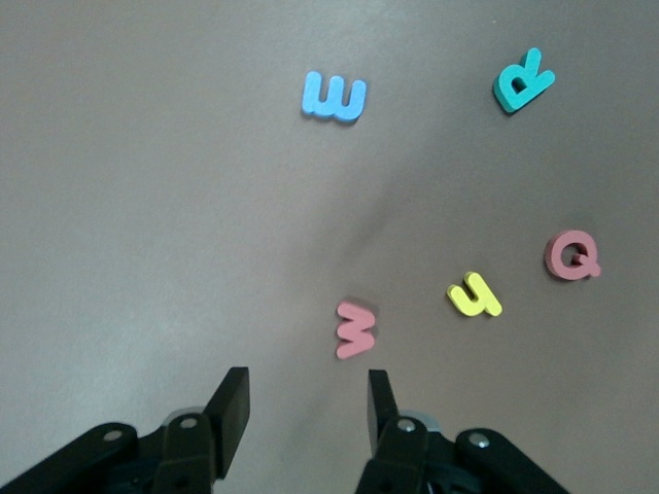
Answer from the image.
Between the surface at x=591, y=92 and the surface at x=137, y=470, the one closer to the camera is the surface at x=137, y=470.
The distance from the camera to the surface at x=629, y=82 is 25.9cm.
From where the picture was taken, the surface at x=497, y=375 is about 27.2cm away.
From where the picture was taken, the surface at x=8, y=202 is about 23.7cm away.
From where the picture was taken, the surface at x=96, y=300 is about 24.7cm away.
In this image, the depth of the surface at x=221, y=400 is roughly 13.1cm.
